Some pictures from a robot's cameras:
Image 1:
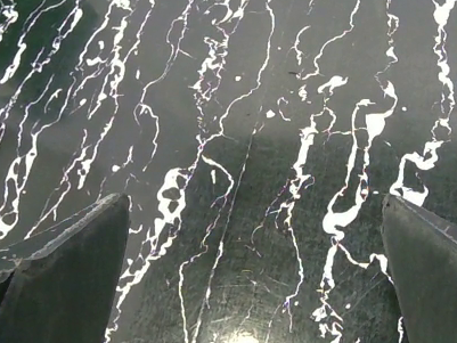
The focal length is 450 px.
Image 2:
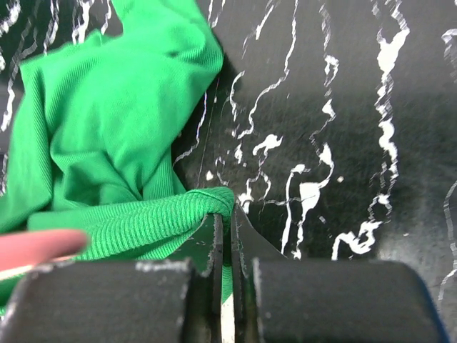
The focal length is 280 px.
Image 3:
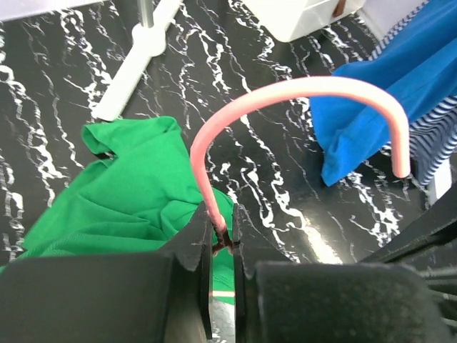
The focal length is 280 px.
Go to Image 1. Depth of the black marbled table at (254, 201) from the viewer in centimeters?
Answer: ~31.8 cm
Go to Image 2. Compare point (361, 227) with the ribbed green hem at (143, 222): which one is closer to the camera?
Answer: the ribbed green hem at (143, 222)
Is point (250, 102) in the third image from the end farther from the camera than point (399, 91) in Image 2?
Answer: yep
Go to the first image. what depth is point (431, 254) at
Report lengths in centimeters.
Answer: ~10.5 cm
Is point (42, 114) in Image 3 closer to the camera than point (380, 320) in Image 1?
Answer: nope
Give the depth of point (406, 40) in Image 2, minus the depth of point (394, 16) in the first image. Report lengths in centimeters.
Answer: -15.7 cm
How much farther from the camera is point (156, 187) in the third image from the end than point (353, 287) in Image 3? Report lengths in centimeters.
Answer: 32.2 cm
